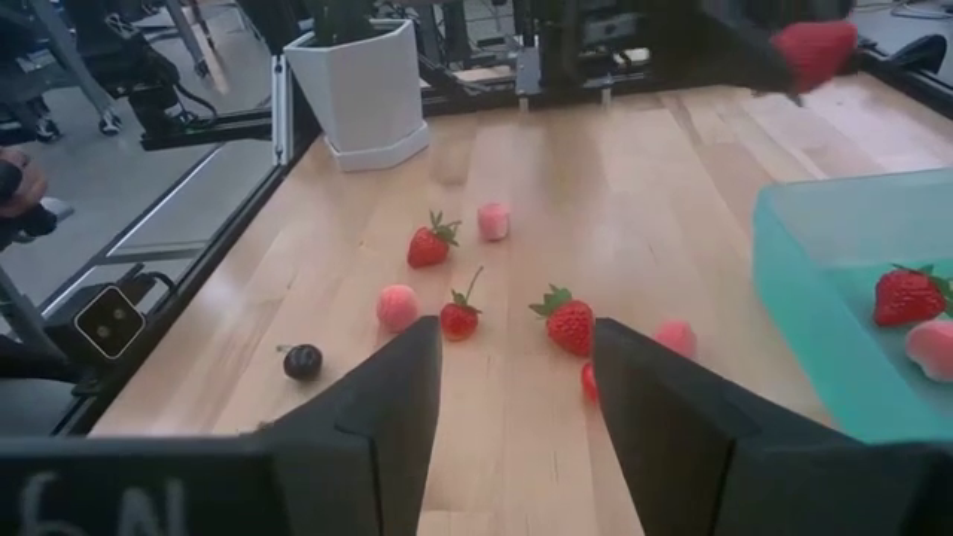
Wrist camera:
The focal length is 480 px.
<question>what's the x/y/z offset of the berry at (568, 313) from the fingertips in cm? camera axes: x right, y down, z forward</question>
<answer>4.8, 1.1, 20.0</answer>
